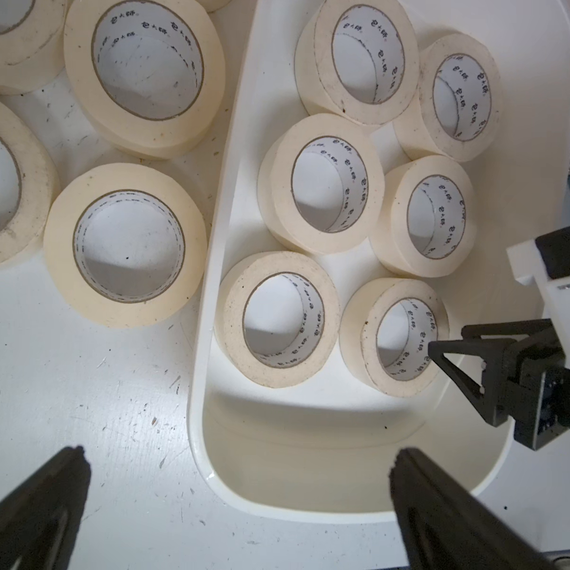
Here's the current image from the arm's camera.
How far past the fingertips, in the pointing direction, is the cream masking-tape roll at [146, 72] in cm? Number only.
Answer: 25.3
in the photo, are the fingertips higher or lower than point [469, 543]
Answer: higher
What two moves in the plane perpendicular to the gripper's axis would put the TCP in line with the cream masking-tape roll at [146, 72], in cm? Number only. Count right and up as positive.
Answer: [-8.0, 11.5]
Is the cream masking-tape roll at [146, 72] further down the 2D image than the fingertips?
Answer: no
